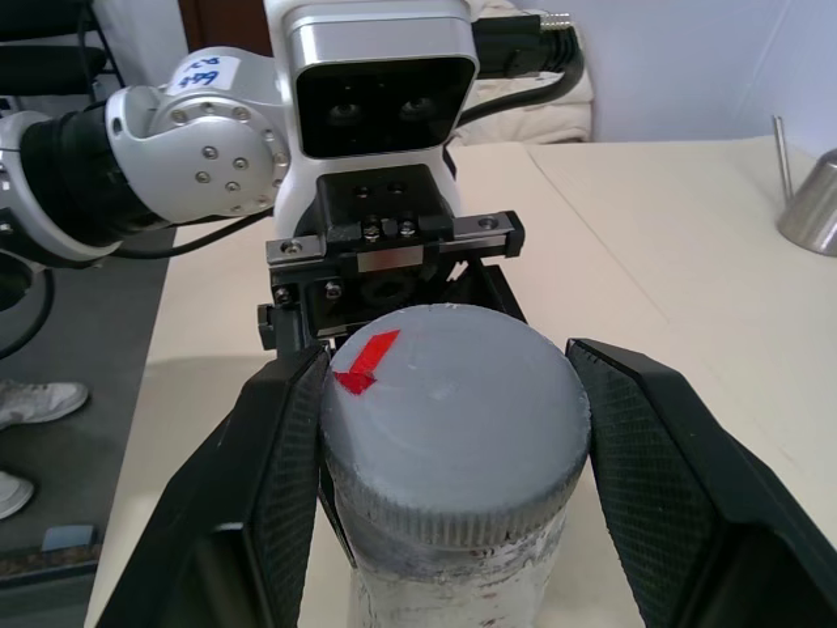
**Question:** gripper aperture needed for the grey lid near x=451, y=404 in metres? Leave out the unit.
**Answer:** 0.046

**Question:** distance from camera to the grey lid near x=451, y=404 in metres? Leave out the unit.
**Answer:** 0.090

